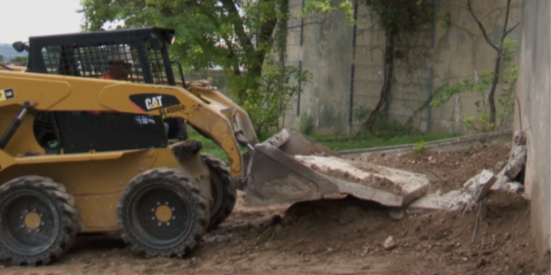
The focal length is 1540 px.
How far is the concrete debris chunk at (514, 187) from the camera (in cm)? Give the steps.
Endpoints: (502, 185), (524, 190)
True size ≈ 21.8 cm
Size in pixels = √((524 - 502)² + (190 - 185)²) = 23 px
Depth = focal length × true size / size in pixels = 1540 × 21.8 / 23 = 1459.7 cm
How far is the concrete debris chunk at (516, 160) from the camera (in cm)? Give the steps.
Endpoints: (526, 147), (508, 176)
True size ≈ 35.4 cm
Size in pixels = √((526 - 508)² + (176 - 147)²) = 34 px
Depth = focal length × true size / size in pixels = 1540 × 35.4 / 34 = 1603.4 cm
